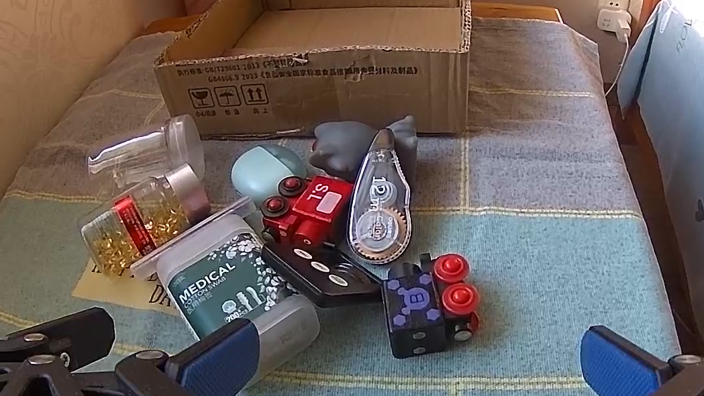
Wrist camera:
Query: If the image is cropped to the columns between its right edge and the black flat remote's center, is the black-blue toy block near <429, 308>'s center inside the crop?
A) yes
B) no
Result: A)
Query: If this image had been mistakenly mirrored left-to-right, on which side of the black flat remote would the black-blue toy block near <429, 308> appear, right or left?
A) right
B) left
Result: B)
